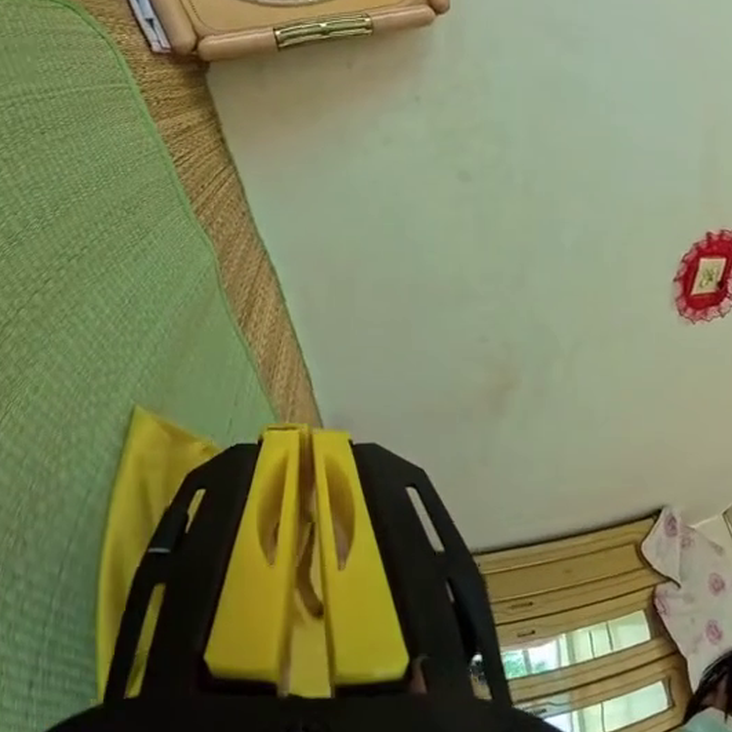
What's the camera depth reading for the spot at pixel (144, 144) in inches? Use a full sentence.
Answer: Relative to the camera, the spot at pixel (144, 144) sits at a depth of 12.8 inches.
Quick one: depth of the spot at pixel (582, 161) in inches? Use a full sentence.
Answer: The spot at pixel (582, 161) is at a depth of 25.9 inches.
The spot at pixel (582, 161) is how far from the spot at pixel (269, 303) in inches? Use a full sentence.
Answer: The straight-line distance between the spot at pixel (269, 303) and the spot at pixel (582, 161) is 26.3 inches.
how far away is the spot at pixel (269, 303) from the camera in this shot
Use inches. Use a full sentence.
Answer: In this image, the depth of the spot at pixel (269, 303) is roughly 27.7 inches.
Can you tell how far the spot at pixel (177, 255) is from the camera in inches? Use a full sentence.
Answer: Looking through the camera, the spot at pixel (177, 255) is about 14.8 inches away.
